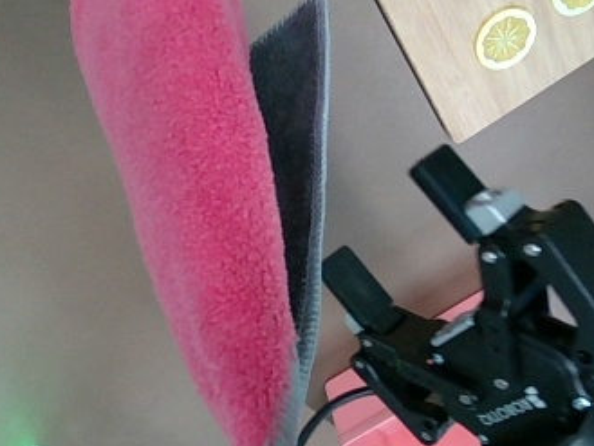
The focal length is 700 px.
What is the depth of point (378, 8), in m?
0.591
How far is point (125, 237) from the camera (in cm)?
67.4
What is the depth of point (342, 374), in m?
0.968
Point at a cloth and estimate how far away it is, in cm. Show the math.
Pixel: (174, 172)
Endpoints: (126, 190), (325, 123)
Apparent span = √((325 - 126)² + (190 - 123)²) = 210 px
True span ≈ 5.0 cm
Depth = focal length · true span / apparent span = 700 · 5.0 / 210 = 16.7 cm
